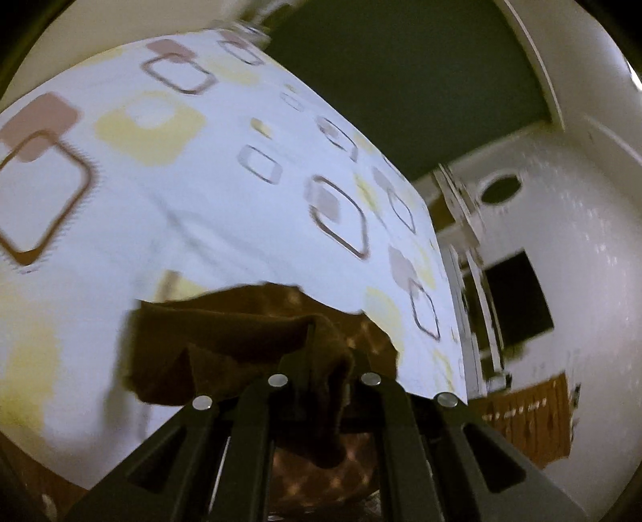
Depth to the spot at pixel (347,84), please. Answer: 2.03 meters.
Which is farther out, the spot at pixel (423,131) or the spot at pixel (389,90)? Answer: The spot at pixel (423,131).
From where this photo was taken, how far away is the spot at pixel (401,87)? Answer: 2.03 meters.
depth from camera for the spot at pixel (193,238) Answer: 0.36 meters.
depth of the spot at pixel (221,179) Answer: 0.44 meters.
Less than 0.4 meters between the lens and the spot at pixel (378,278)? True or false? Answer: False.
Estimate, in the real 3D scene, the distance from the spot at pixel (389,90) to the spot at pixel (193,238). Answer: 2.71 meters.
